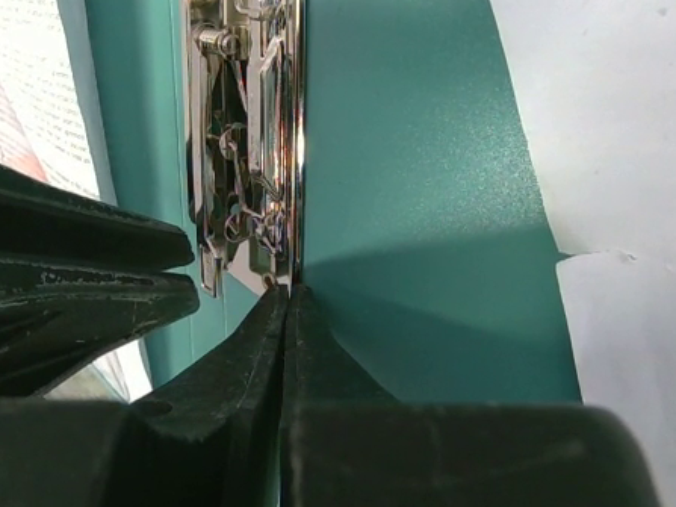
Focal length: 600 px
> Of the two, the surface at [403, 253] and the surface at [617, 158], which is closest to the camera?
The surface at [617, 158]
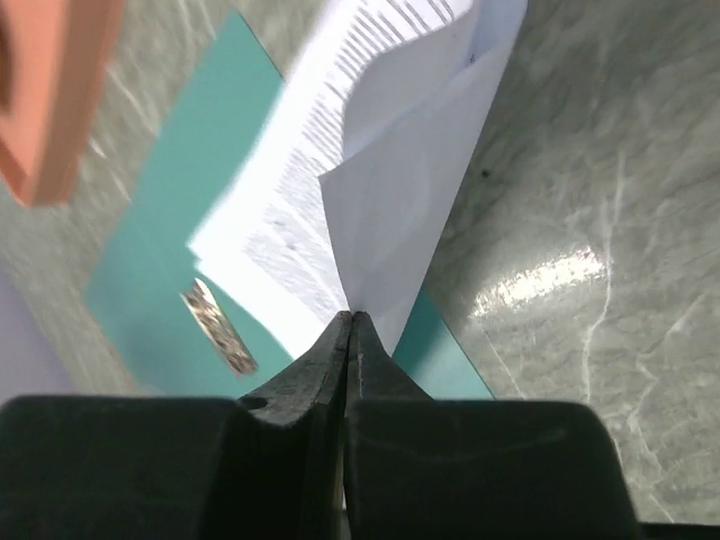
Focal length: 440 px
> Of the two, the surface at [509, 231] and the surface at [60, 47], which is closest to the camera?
The surface at [509, 231]
